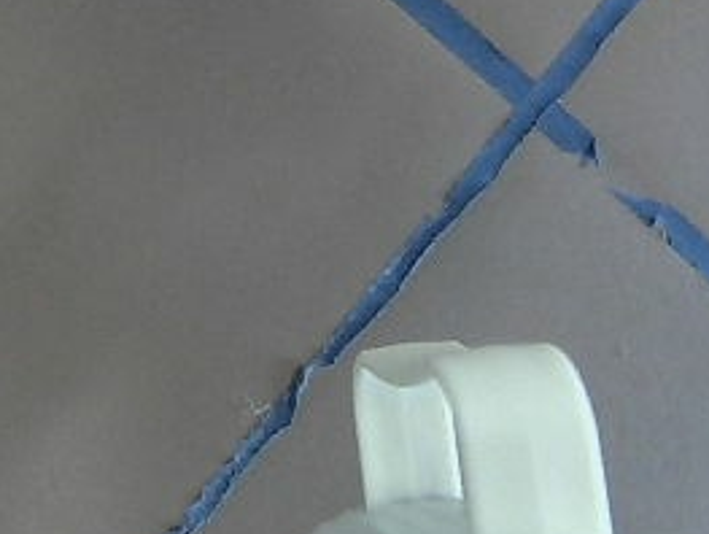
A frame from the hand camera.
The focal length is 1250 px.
By my estimate, the surface at 405,416 is 0.202 metres from the camera.
The depth of the surface at 230,333 is 0.378 metres.
The surface at 696,314 has a depth from the camera of 0.428 metres.
